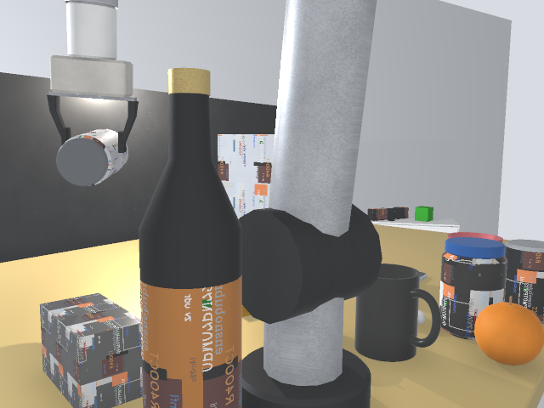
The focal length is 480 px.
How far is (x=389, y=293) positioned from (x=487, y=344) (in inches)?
4.85

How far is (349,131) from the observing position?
1.308 ft

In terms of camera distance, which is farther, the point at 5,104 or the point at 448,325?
the point at 5,104

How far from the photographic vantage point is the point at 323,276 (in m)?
0.397

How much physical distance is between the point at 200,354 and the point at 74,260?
0.798 meters

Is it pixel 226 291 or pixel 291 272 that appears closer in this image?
pixel 226 291

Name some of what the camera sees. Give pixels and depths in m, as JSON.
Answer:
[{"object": "box", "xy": [92, 351], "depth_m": 0.440}, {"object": "mug", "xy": [393, 315], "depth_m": 0.547}, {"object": "bottle", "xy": [190, 266], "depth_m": 0.328}, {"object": "jar", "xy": [90, 157], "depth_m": 0.734}]

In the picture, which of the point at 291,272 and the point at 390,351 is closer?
the point at 291,272

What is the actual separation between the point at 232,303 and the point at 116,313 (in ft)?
0.654

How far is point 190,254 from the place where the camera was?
0.327 metres

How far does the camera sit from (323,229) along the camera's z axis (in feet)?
1.340

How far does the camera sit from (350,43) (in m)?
0.380

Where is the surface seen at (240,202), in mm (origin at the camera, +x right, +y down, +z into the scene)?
(-63, -3, 979)

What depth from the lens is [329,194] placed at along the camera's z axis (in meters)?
0.403

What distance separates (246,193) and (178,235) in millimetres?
645

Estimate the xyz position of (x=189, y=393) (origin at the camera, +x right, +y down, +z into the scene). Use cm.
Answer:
(-5.8, 13.3, 33.8)

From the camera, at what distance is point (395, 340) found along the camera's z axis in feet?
1.806

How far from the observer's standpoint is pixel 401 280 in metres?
0.543
